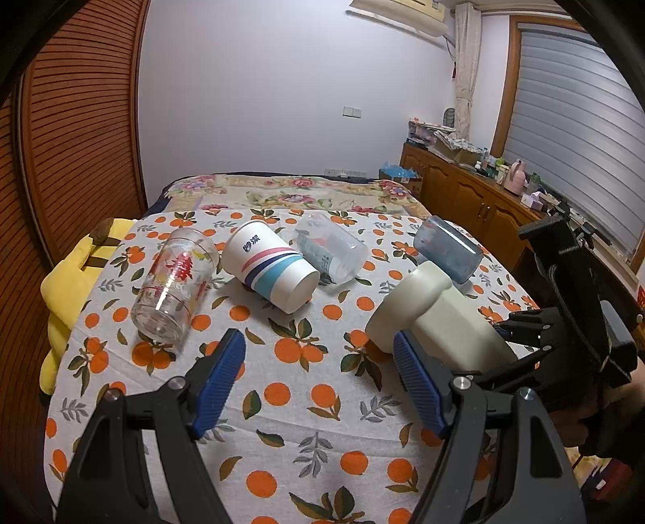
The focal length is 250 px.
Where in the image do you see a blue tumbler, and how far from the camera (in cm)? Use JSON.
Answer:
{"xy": [448, 250], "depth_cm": 32.1}

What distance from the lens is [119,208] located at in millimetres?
766

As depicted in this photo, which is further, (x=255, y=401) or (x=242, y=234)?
(x=242, y=234)

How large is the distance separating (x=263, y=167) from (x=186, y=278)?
208.7 cm

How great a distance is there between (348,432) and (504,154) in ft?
7.457

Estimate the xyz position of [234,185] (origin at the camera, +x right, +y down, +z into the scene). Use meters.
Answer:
(-0.443, -0.426, 1.174)

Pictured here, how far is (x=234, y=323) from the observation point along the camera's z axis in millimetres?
226

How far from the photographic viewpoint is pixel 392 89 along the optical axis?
175.1 centimetres

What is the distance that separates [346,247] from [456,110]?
227.9 cm

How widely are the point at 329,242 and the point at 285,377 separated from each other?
15.5 cm

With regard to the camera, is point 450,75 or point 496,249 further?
point 450,75

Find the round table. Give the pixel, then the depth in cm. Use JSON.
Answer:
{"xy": [306, 435], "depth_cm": 15.3}

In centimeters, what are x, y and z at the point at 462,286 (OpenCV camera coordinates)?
(21.5, 2.8, 33.3)

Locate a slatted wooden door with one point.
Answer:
(69, 161)

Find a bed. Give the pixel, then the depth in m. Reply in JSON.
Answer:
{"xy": [290, 194], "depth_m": 1.188}

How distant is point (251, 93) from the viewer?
62.46 inches

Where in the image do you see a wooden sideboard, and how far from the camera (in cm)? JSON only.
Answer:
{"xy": [476, 206], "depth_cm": 140.4}

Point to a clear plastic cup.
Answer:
(331, 250)

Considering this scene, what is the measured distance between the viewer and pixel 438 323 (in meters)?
0.164

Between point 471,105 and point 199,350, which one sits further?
point 471,105

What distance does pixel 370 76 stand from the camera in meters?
1.650

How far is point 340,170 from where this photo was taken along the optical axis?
221.7cm

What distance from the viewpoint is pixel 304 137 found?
1946 mm
